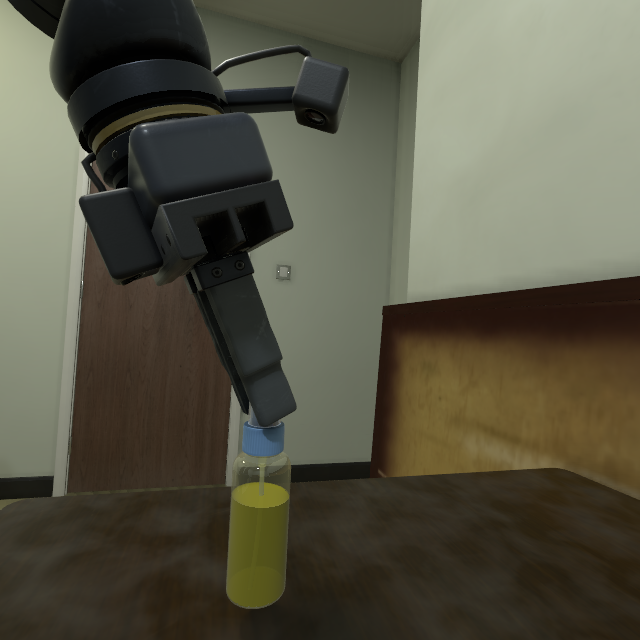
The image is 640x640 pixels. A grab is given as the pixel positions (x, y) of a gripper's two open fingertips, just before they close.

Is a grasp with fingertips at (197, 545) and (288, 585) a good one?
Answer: Yes

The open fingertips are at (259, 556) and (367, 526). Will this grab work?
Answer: No

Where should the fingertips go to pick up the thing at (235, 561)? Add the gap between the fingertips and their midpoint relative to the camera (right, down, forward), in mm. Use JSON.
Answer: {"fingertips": [[206, 550], [307, 548]], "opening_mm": 54, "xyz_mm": [-34, 124, 194]}

